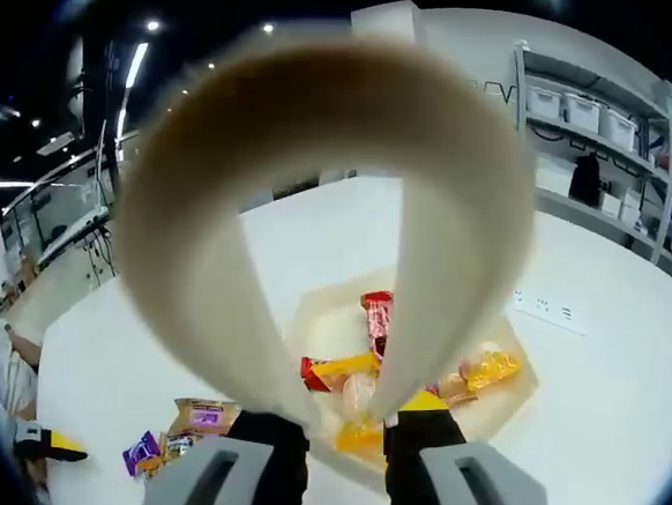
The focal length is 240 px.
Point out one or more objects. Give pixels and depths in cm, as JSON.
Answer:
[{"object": "cream container", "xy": [514, 390], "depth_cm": 13.4}]

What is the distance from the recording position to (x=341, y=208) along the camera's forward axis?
570 mm

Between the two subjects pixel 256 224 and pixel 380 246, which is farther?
pixel 256 224

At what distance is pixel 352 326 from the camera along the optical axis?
0.743ft

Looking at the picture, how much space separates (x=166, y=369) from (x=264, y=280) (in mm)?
174

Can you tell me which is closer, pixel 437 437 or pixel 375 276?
pixel 437 437

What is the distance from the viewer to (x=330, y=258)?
0.361 meters

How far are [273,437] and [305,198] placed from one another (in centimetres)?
65.8

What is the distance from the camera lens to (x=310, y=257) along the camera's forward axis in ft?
1.204

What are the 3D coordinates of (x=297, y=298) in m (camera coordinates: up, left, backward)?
(-0.054, 0.045, -0.279)

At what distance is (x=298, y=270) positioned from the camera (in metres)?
0.335

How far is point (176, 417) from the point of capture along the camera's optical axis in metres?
0.136

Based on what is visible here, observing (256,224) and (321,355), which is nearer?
(321,355)

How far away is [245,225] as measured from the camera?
1.668 feet

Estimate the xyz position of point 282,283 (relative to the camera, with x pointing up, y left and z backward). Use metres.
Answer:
(-0.040, 0.070, -0.308)

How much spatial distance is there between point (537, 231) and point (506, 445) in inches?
21.59

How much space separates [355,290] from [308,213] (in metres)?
0.322

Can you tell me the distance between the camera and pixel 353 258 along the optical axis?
35.8 centimetres
